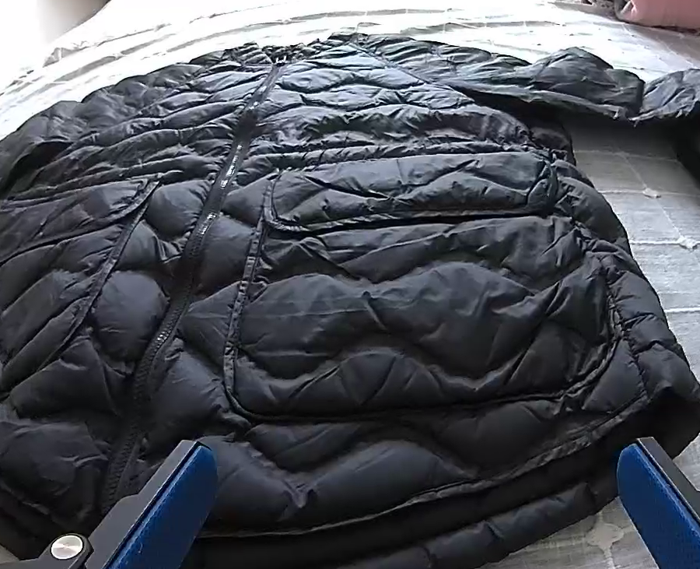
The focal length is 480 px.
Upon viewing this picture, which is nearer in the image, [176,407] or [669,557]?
[669,557]

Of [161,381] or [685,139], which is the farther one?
[685,139]

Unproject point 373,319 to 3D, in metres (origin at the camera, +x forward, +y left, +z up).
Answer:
(0.248, -0.012, -0.018)

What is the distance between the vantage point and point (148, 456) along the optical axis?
0.223 metres

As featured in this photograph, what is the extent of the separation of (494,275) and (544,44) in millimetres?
516

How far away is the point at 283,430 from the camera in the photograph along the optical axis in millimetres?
223

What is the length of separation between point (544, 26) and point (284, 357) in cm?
69.7

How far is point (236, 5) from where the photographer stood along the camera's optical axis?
34.12 inches

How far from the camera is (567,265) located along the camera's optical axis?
0.855ft

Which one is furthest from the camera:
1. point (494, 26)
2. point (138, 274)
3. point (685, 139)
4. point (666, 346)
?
point (494, 26)

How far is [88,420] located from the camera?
0.233m

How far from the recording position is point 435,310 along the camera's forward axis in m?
0.247

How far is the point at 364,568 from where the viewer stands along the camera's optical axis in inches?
7.51

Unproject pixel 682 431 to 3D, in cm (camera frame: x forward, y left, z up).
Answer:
(19.7, -17.1, -7.7)

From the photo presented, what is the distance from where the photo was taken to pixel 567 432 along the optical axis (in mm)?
211

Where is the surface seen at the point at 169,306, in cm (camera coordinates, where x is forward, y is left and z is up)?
(27.7, 11.1, -1.2)

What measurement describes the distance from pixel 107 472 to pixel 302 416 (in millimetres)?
113

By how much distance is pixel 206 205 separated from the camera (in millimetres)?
337

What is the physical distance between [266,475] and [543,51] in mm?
626

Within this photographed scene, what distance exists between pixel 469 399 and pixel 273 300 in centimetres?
12.0

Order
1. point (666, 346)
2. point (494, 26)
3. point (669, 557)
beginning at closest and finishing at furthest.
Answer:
point (669, 557)
point (666, 346)
point (494, 26)

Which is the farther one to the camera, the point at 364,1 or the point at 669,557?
the point at 364,1

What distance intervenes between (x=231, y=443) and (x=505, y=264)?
0.179 metres
